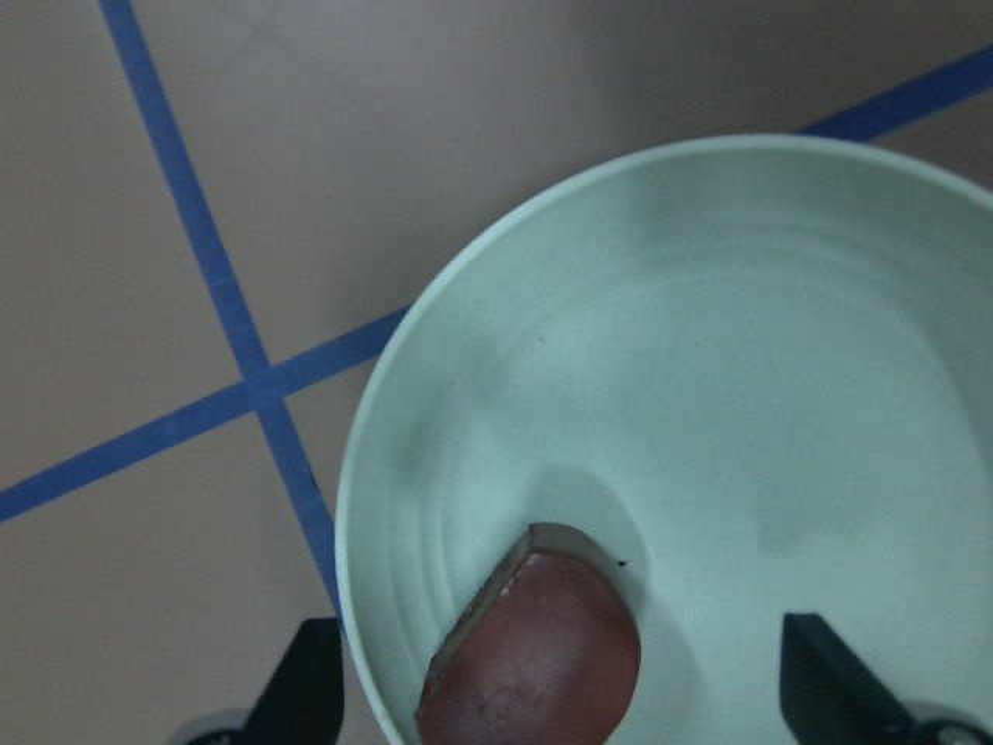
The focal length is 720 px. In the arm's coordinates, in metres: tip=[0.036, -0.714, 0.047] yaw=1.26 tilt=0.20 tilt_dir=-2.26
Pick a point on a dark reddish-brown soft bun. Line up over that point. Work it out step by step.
Dark reddish-brown soft bun: pixel (536, 651)
Going straight down, the gripper lands at: (558, 625)
Error right in the picture ≈ -0.004 m
Error up in the picture ≈ -0.006 m
Picture right, in the arm's axes = (cos(yaw), sin(yaw)) = (cos(1.26), sin(1.26)) = (0.306, 0.952)
Picture up, in the arm's axes = (-sin(yaw), cos(yaw)) = (-0.952, 0.306)
Move = error right × picture right + error up × picture up = -0.004 × (0.306, 0.952) + (-0.006) × (-0.952, 0.306) = (0.004, -0.006) m
New position = tip + move = (0.036, -0.714) + (0.004, -0.006) = (0.040, -0.720) m
Length of the move = √(0.004² + (-0.006)²) = 0.007 m
Already lined up (within 0.02 m)? 0.007 < 0.02, so yes
